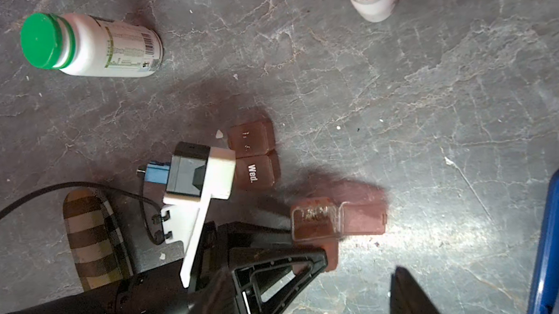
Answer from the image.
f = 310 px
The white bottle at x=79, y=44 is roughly 47 mm across.
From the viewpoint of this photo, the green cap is 239 mm away.
